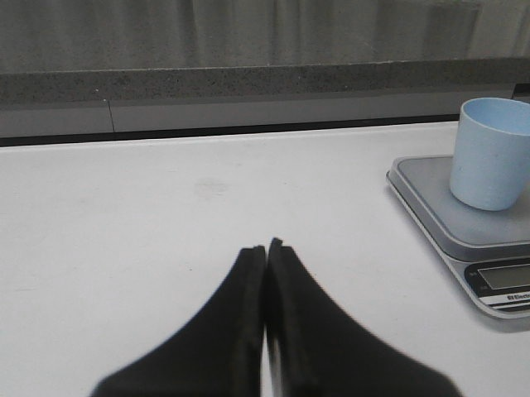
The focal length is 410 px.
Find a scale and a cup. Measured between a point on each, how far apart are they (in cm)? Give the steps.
Scale: pixel (483, 246), depth ≈ 33.3 cm
Cup: pixel (490, 171), depth ≈ 34.2 cm
Difference across the image ≈ 6.2 cm
Depth difference = 34.2 - 33.3 = 0.9 cm
Total distance = sqrt(difference across the image^2 + depth difference^2) = sqrt(6.2^2 + 0.9^2) = 6.3 cm
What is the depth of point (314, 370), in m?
0.06
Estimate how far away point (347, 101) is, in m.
0.58
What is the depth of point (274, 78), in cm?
53.0
